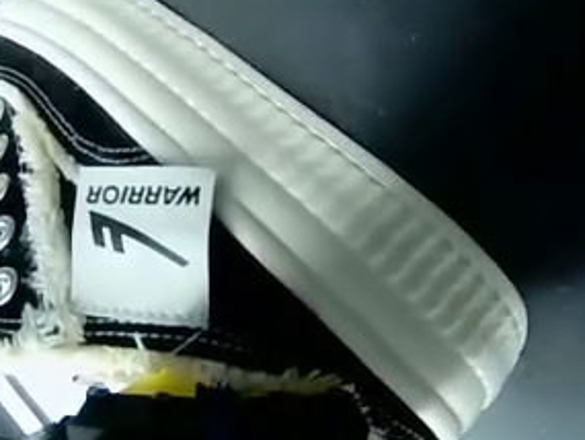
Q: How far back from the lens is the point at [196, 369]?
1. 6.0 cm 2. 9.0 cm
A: 2
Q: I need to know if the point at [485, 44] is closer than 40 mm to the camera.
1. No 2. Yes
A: 1
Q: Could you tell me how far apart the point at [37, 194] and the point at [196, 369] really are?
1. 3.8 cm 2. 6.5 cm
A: 2
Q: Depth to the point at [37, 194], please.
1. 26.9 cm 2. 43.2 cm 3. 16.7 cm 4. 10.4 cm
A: 4
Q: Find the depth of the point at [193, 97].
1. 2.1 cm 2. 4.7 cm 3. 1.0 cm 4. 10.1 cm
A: 4
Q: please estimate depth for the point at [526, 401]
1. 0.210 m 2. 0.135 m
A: 2
